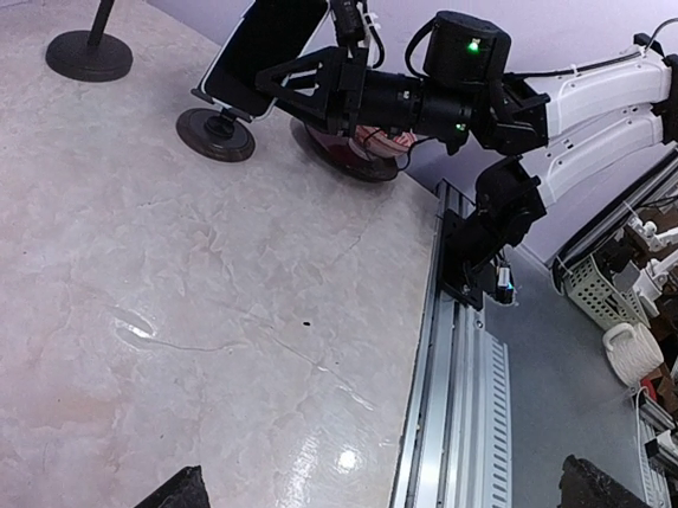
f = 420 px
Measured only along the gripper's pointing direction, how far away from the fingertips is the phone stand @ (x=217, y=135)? 37.0 centimeters
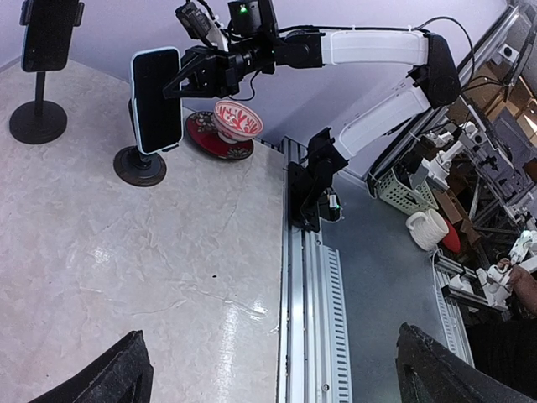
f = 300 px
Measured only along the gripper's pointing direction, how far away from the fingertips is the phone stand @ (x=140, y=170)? 37.2 centimeters
